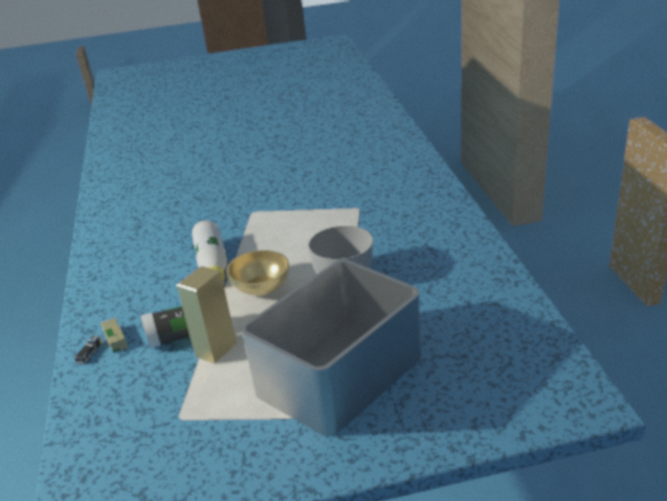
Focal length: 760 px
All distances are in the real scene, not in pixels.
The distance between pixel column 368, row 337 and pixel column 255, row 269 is 37.5 cm.
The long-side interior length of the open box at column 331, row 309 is 18.9 cm.
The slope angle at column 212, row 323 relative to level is 90 deg.
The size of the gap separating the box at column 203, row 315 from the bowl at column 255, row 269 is 8.3 cm.
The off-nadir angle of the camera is 58 deg.
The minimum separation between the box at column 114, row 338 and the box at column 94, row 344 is 0.7 cm.
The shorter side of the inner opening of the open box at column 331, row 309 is 13.4 cm.
